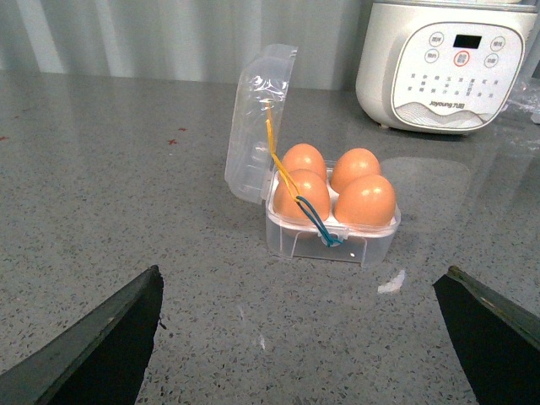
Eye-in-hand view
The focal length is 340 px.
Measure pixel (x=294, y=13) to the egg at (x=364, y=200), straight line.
Approx. 0.558 m
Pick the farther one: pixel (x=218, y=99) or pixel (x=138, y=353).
Pixel (x=218, y=99)
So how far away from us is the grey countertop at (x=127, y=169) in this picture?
Approx. 0.361 m
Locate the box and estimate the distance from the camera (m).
(x=333, y=240), 0.230 m
